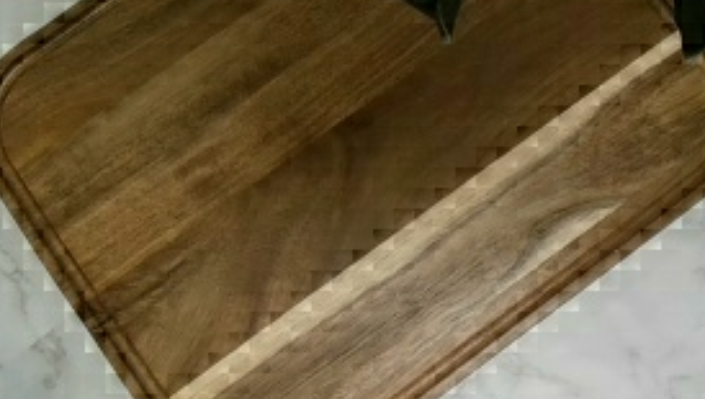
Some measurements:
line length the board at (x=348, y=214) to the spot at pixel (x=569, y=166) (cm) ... 13.3
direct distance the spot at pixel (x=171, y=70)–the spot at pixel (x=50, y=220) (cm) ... 11.2
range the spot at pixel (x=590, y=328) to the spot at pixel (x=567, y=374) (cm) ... 3.0
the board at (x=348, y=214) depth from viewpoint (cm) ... 46.6
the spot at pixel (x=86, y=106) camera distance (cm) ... 48.5
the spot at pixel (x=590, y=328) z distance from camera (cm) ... 46.2
